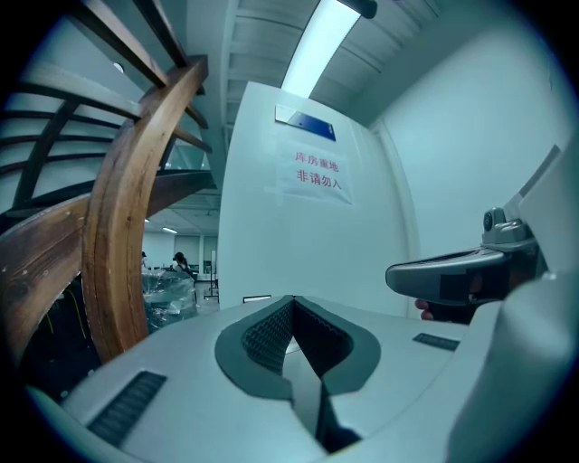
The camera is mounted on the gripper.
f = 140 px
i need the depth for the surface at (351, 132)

58.8 cm

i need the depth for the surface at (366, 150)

60.7 cm

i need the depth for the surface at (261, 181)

35.9 cm

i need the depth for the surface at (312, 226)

39.8 cm

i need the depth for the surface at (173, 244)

272.8 cm

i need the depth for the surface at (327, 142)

49.4 cm

